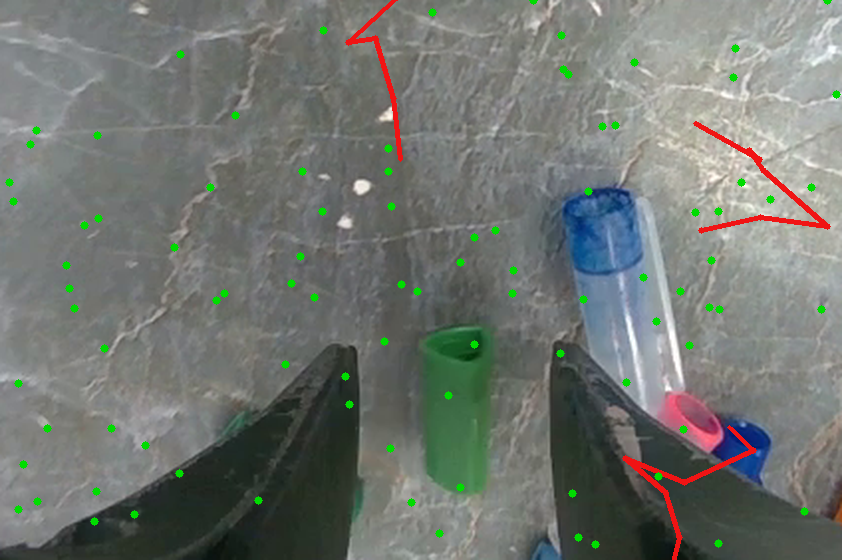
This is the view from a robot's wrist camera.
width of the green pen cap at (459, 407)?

0.5 inches or so.

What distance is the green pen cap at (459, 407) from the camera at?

Estimated at 6.0 inches.

